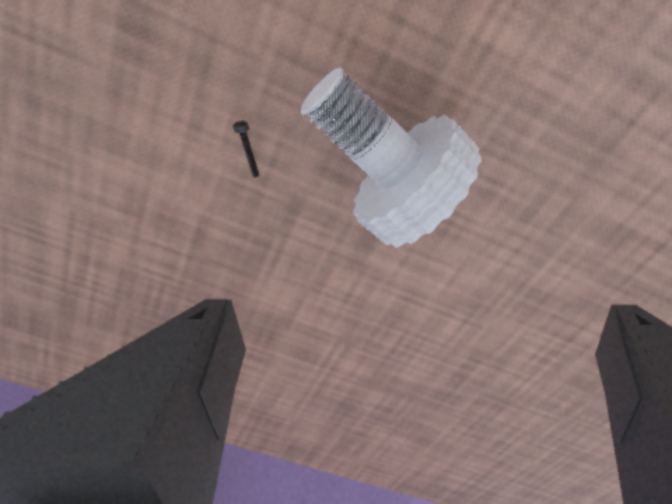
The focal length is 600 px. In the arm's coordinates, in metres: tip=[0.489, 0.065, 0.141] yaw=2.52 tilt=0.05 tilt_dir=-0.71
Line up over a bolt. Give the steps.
Bolt: pixel (395, 160)
Spot straight below the gripper: (441, 92)
Error right in the image ≈ -0.013 m
Error up in the image ≈ -0.007 m
Image right, in the arm's axes = (cos(yaw), sin(yaw)) = (cos(2.52), sin(2.52)) = (-0.813, 0.582)
Image up, in the arm's axes = (-sin(yaw), cos(yaw)) = (-0.582, -0.813)
Move = error right × image right + error up × image up = -0.013 × (-0.813, 0.582) + (-0.007) × (-0.582, -0.813) = (0.015, -0.002) m
Goal = tip + move = (0.489, 0.065) + (0.015, -0.002) = (0.504, 0.063) m
Length of the move = √(0.015² + (-0.002)²) = 0.015 m
Lined up before the move (within 0.02 m)? 0.015 < 0.02, so yes
